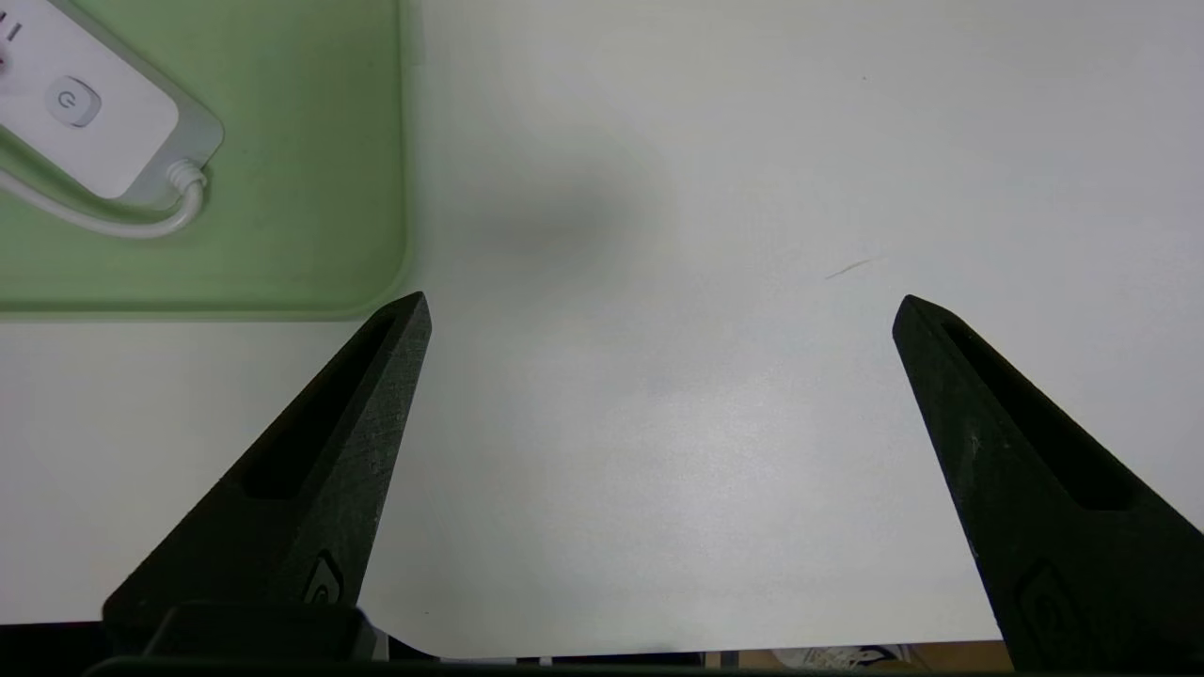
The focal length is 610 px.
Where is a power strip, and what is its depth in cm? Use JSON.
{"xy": [94, 106], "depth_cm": 23.0}
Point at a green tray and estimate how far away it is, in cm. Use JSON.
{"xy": [290, 252], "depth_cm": 26.9}
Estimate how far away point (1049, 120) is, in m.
0.28
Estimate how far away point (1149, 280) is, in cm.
29.2
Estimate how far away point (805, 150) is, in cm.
27.8
